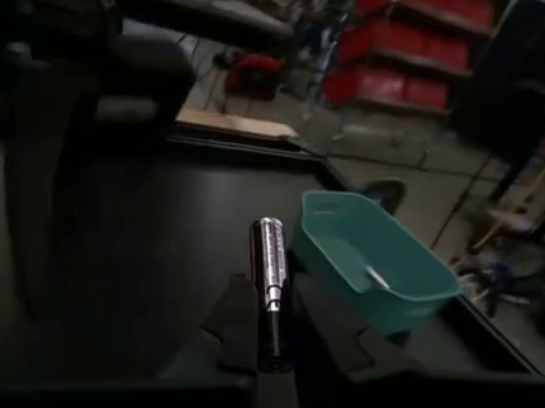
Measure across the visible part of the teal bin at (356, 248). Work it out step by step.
True size ≈ 15.9 cm
Edge pixels: (302, 205), (432, 313)
Apparent size = √((432 - 302)² + (313 - 205)²) = 169 px
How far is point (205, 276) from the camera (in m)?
0.365
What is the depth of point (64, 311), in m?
0.288
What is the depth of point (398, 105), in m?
3.570
